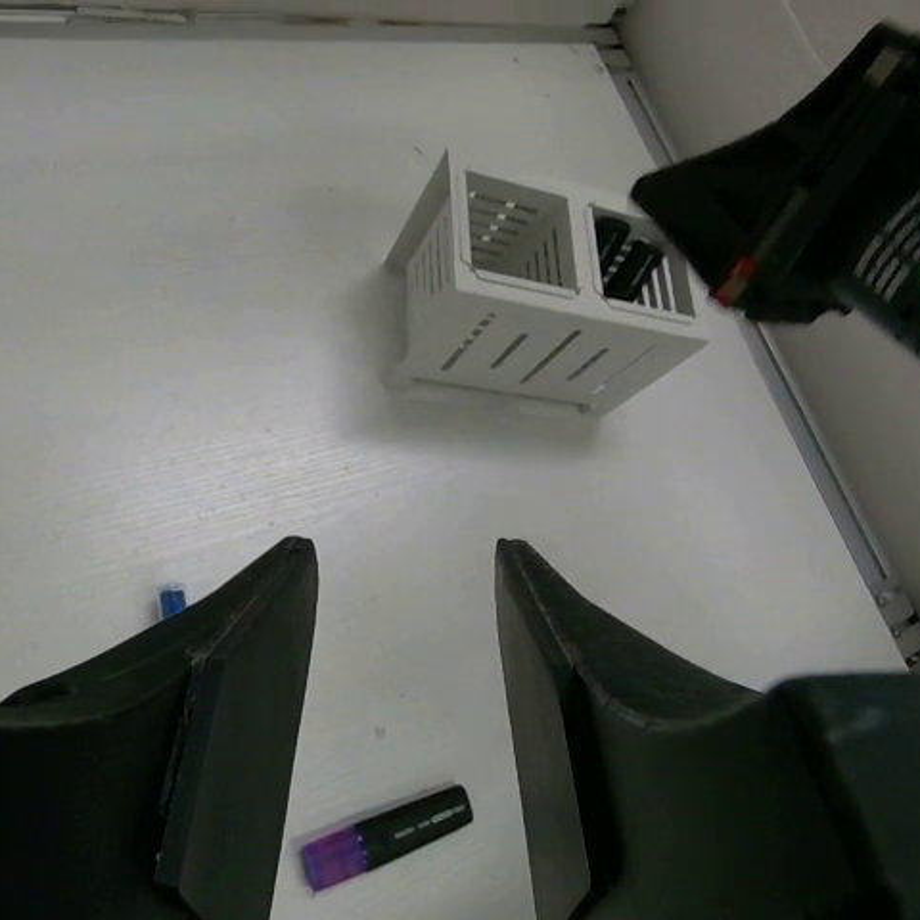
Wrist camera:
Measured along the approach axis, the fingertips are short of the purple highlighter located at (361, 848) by 0.019 m.
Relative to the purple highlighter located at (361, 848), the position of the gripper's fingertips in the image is higher.
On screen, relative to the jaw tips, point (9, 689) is lower.
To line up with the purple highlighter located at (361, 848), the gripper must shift left.
